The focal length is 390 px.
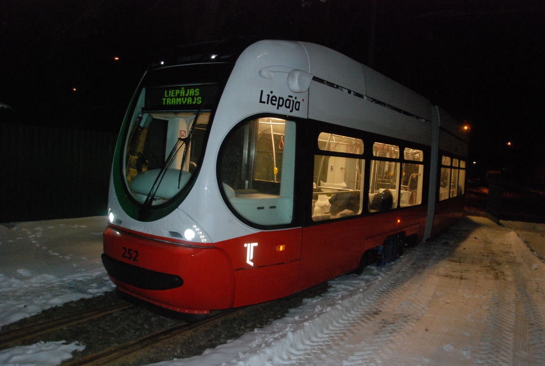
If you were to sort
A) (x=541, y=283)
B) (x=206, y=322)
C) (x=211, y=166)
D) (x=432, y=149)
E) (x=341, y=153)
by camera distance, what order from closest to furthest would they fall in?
1. (x=211, y=166)
2. (x=206, y=322)
3. (x=341, y=153)
4. (x=541, y=283)
5. (x=432, y=149)

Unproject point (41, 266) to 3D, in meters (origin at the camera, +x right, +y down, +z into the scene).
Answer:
(-3.85, 1.39, 6.50)

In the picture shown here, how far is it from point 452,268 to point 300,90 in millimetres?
5710

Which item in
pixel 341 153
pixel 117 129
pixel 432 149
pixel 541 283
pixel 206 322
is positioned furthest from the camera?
pixel 117 129

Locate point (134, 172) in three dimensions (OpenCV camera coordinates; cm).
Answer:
(-172, -13, 487)

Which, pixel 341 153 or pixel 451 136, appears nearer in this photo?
pixel 341 153

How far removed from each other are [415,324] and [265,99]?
344 cm

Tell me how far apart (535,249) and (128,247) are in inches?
407

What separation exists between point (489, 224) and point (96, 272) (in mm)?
15189

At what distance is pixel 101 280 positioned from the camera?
5.99 meters

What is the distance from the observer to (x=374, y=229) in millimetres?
6574

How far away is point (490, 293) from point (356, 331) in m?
3.23

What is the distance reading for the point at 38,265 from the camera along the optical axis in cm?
654

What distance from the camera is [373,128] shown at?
20.9 feet

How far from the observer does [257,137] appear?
4445 millimetres

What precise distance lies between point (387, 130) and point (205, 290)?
14.5 feet

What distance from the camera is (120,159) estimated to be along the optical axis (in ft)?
15.7

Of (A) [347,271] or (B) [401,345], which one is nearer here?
(B) [401,345]

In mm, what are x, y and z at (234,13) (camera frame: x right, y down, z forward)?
(-1071, -4761, 10969)

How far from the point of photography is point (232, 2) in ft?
33.8

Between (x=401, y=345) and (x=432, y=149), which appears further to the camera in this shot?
(x=432, y=149)

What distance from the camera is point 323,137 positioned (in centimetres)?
516

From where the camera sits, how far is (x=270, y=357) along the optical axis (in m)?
3.83
